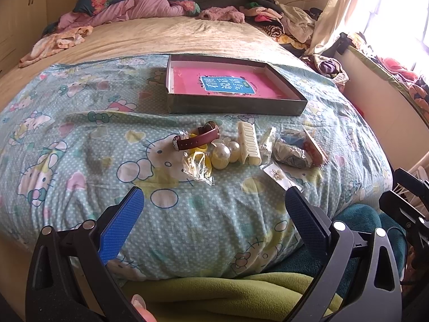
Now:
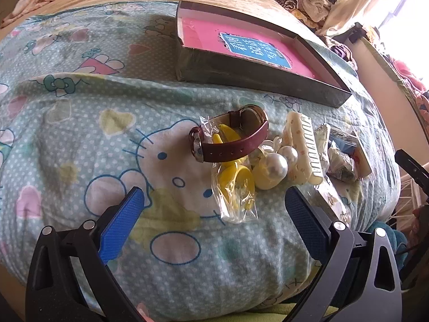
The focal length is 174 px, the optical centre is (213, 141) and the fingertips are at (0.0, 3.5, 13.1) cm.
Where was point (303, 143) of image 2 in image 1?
[244, 138]
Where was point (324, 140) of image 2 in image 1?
[267, 137]
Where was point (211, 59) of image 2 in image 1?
[186, 98]
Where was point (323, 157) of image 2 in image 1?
[264, 147]
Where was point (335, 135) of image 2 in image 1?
[285, 134]
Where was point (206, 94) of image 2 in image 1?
[184, 119]
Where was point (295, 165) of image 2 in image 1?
[241, 153]
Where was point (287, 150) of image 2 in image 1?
[232, 144]
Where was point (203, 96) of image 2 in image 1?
[182, 120]
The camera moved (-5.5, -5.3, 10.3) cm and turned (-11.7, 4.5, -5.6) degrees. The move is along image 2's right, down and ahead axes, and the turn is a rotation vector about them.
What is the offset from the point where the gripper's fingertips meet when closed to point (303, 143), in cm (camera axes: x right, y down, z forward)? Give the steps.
Match in image 1: (244, 138)
Lens distortion: too large to triangulate
Depth by eye ≈ 14.5 cm
Right of the camera ≈ 8.4 cm
Down from the camera ≈ 0.2 cm
From the fingertips = (right, down, depth) - fingertips = (8.4, 0.2, 14.5) - (0.0, 3.5, 13.1) = (8.4, -3.3, 1.4) cm
Would closing now pinch that exact spot? no
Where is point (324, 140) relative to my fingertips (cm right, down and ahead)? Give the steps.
Match in image 1: (267, 137)
Lens distortion: too large to triangulate
Depth by eye ≈ 16.6 cm
Right of the camera ≈ 12.5 cm
Down from the camera ≈ -0.1 cm
From the fingertips = (right, down, depth) - fingertips = (12.5, -0.1, 16.6) - (0.0, 3.5, 13.1) = (12.5, -3.6, 3.5) cm
Would closing now pinch that exact spot? no
